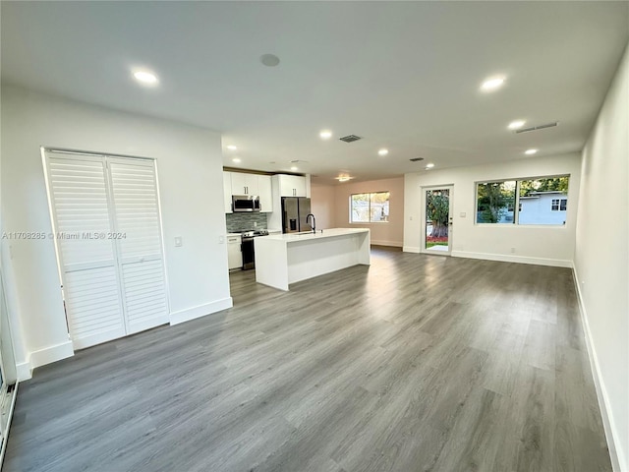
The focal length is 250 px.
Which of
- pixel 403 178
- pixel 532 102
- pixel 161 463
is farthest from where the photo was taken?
pixel 403 178

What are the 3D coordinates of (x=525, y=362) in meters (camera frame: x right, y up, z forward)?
(1.94, -1.16, 2.31)

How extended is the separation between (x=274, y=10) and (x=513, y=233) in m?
7.35

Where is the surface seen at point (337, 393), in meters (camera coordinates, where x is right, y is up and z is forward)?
(0.18, -1.24, 1.97)

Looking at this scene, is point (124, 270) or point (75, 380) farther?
point (124, 270)

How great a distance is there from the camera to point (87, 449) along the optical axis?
5.13 feet

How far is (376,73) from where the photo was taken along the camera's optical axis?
215 cm

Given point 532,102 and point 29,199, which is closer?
point 29,199

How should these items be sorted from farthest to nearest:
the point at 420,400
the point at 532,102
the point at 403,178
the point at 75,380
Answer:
the point at 403,178 → the point at 532,102 → the point at 75,380 → the point at 420,400

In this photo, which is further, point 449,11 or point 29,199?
point 29,199

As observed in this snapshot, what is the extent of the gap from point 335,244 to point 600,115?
445 centimetres

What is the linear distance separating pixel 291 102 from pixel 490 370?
3.21m

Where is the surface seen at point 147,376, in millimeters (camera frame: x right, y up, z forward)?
(-1494, -1256, 2254)

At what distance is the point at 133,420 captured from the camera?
5.83 ft

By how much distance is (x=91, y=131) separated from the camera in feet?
8.63

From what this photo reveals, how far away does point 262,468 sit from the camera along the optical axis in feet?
4.63

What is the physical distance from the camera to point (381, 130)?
146 inches

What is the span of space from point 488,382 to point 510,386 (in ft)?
0.47

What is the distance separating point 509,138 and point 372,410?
15.5 feet

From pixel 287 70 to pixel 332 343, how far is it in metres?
2.64

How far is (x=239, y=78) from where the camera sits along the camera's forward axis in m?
2.19

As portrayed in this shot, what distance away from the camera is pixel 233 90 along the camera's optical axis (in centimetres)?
241

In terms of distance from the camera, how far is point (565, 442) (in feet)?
4.98
